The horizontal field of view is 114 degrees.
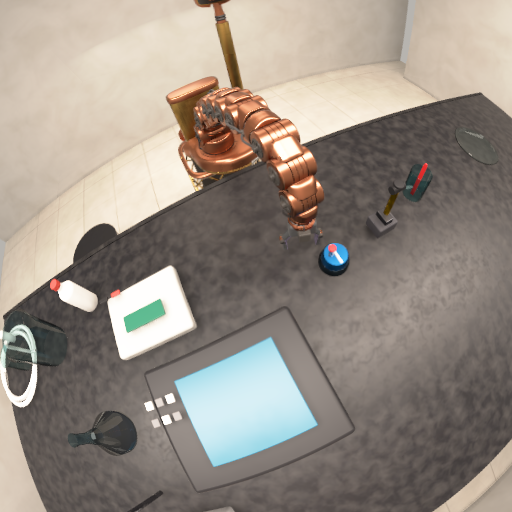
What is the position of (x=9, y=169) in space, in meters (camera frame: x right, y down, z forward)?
(-2.994, -1.051, 1.976)

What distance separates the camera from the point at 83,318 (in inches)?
34.27

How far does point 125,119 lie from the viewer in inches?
96.41

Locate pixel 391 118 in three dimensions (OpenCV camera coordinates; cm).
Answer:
(72.4, -73.5, 110.9)

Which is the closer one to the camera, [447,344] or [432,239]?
[447,344]

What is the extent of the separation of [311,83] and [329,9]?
3.734 ft

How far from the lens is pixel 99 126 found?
2337mm

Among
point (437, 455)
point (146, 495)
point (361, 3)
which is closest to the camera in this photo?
point (437, 455)

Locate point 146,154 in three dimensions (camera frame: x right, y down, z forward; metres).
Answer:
(-1.282, -1.188, 2.671)

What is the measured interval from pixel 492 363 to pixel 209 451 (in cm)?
93.5

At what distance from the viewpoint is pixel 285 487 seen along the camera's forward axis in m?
0.536

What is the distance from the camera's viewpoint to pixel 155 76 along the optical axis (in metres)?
2.199

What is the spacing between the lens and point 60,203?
2.640m

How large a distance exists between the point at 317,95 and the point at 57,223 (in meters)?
3.580

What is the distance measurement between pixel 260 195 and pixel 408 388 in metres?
0.860

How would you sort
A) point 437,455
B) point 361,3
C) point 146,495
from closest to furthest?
point 437,455 → point 146,495 → point 361,3

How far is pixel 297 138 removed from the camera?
486 mm

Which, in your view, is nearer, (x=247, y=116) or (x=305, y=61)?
(x=247, y=116)

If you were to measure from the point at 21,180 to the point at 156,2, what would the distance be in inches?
101.98

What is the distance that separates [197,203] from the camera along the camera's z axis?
101.9 centimetres

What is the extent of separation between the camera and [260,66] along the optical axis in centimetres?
261.9

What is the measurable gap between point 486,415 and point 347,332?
624 mm
